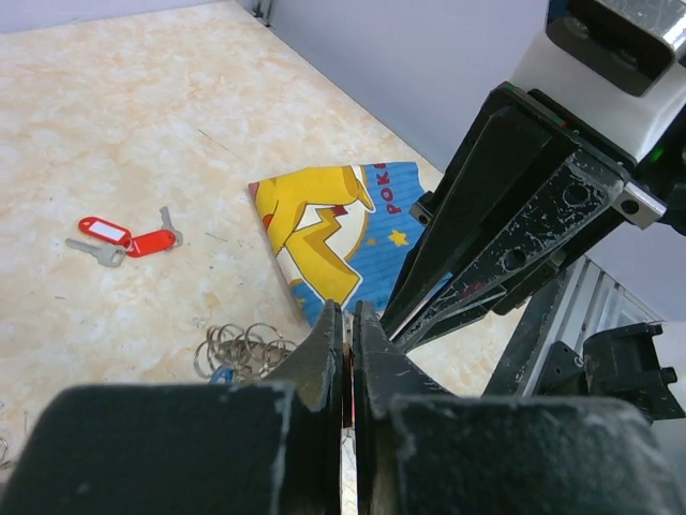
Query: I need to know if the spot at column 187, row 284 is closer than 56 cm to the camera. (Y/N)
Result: Y
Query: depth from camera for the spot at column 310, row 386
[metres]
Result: Approximately 0.078 m.
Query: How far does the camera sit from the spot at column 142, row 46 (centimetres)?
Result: 57.8 cm.
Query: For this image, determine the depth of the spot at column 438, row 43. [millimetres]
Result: About 647 mm.
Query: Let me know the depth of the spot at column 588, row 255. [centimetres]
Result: Somewhere near 69.0 cm.
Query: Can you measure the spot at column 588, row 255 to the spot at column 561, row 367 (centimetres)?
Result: Somewhere around 26.0 cm.
